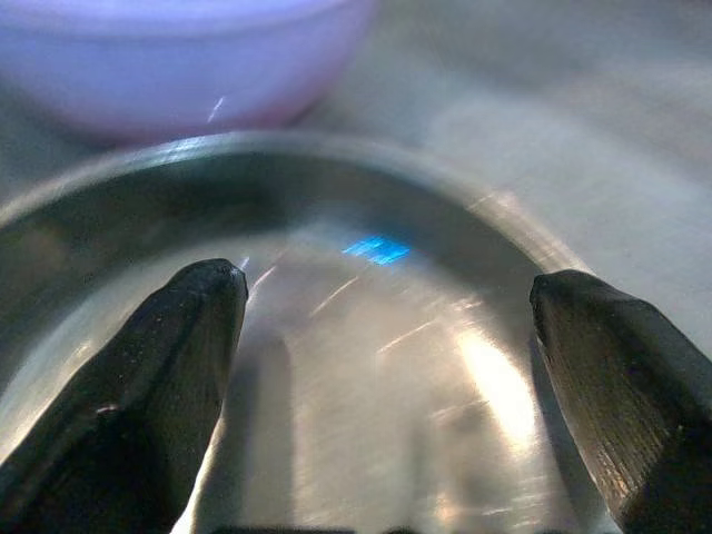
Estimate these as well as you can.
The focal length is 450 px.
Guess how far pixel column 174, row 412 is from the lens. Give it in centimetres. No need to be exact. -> 6 centimetres
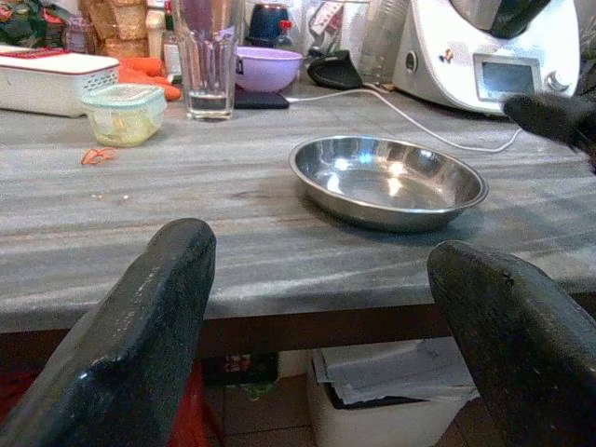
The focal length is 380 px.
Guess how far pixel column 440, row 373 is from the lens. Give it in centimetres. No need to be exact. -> 75 centimetres
